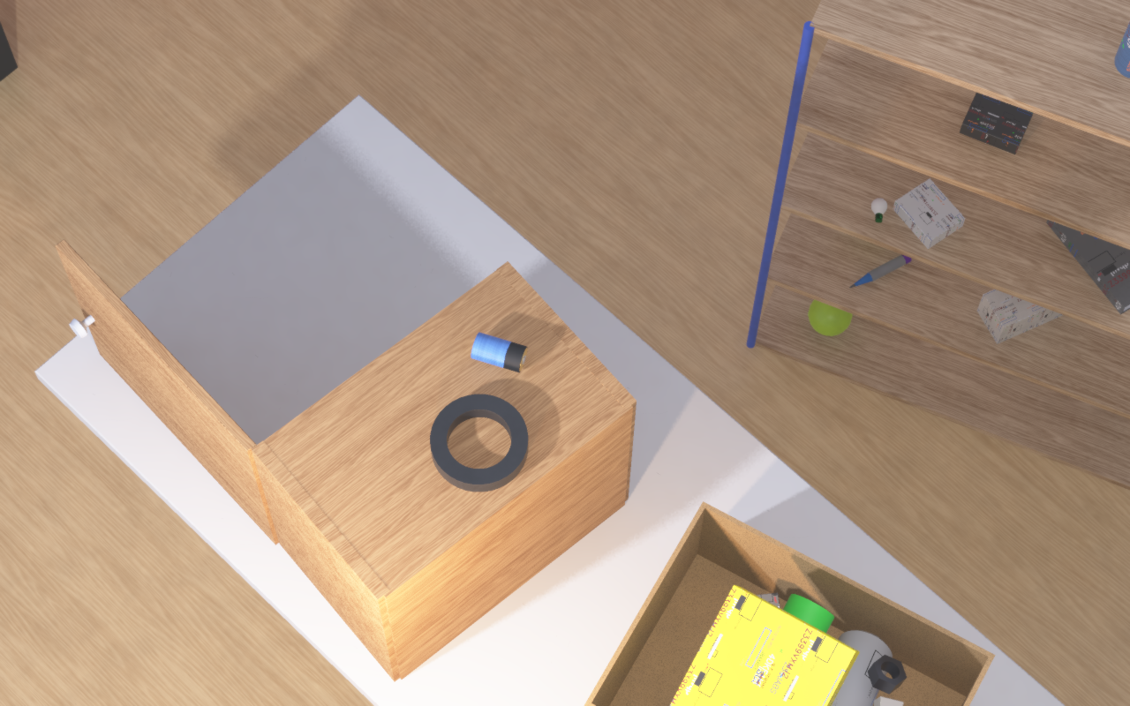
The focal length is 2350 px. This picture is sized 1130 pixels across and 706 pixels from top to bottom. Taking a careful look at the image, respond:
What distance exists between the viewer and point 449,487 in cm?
275.1

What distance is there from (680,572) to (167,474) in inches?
27.29

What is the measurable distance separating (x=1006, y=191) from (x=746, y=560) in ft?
2.627

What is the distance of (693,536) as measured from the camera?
2.933m

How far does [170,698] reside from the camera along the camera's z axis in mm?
3924

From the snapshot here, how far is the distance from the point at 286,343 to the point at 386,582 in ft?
1.908

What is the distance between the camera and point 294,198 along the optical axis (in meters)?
3.278

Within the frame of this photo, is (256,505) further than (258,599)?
No

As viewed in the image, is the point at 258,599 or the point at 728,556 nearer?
the point at 728,556

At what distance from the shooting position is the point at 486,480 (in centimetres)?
272.9

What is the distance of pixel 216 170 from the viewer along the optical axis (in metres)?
4.351

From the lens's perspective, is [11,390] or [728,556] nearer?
[728,556]

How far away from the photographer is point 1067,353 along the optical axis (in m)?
3.904

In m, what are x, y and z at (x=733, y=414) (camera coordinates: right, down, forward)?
(0.298, 0.109, 4.150)

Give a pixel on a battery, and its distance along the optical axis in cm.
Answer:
[499, 352], 279.0 cm

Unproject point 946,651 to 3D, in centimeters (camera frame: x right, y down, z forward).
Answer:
(46.9, 36.7, 288.3)

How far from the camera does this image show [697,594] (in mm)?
3033

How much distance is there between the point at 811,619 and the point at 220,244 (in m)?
0.995
